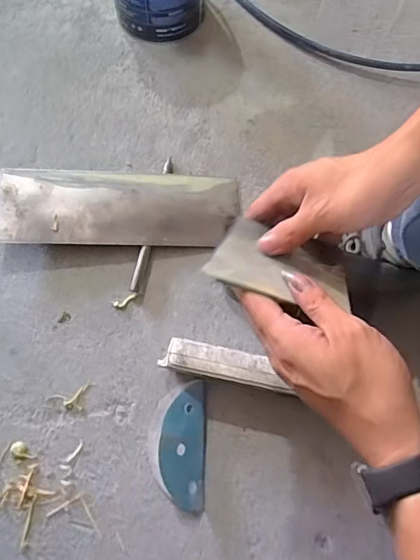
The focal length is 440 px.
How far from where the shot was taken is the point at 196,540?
1.757 feet

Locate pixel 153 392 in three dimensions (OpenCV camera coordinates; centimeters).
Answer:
(-6.5, 11.4, 55.8)

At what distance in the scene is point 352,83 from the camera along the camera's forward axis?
0.64m

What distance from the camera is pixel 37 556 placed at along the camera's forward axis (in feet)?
1.73

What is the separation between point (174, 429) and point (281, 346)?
9.80 inches

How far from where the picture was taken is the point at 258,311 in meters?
0.34

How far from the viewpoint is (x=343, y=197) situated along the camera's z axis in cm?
32.0

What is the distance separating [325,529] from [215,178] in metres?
0.40

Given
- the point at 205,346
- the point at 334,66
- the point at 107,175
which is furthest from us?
the point at 334,66

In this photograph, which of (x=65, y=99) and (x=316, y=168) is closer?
(x=316, y=168)

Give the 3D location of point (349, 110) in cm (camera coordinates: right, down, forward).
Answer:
(21.3, -26.1, 63.2)

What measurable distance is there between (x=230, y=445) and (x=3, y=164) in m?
0.45

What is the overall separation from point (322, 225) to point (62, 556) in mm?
429

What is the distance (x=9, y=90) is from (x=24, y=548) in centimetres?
55.2

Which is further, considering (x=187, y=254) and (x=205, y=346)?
(x=187, y=254)

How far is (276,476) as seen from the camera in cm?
55.0

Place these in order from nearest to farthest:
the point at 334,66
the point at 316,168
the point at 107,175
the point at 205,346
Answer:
the point at 316,168
the point at 205,346
the point at 107,175
the point at 334,66

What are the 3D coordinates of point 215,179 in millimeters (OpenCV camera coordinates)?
(9, -145, 596)

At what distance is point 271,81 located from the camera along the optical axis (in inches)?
24.92

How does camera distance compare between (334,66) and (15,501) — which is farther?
(334,66)

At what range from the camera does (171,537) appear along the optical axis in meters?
0.53

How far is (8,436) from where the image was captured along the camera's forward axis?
0.54 m

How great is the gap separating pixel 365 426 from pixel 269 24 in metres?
0.60
